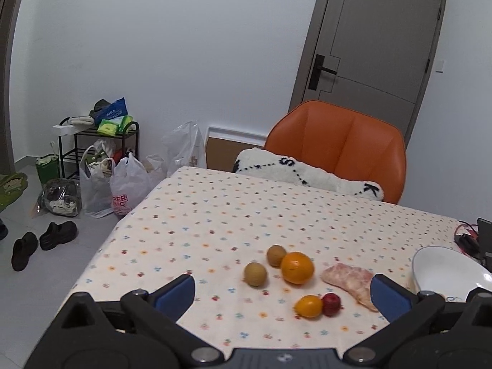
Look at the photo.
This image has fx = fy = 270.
Prompt: Looking at this photo directly, which side of the picture is the rack seen at (74, 155) on, left or right? Answer in JSON.
Response: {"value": "left"}

Prompt: Suppose the rack seen at (74, 155) gets flicked horizontally so it leaves the picture as soon as possible. Does it go right or left? Answer in JSON.
Response: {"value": "left"}

